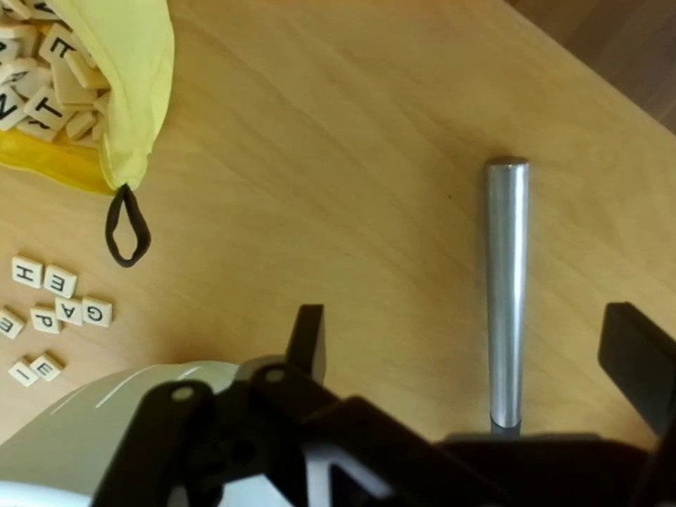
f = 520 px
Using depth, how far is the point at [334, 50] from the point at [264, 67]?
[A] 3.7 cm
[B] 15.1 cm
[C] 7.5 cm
A

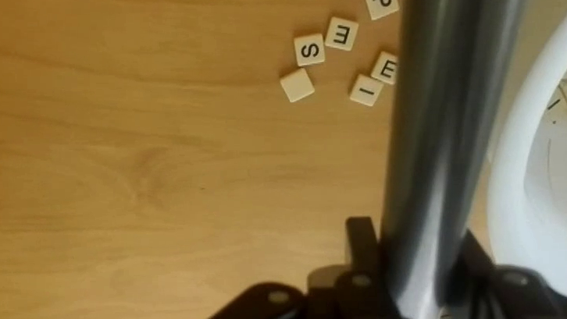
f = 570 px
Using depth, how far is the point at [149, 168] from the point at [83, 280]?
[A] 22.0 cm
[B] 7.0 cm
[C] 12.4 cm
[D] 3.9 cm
C

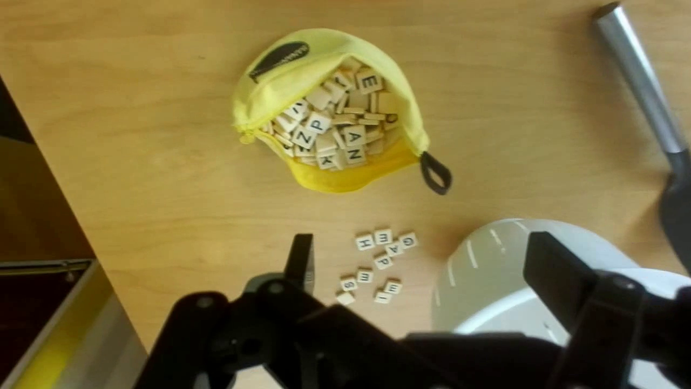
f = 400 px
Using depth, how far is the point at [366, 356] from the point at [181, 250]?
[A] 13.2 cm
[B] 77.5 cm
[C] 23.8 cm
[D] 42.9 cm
D

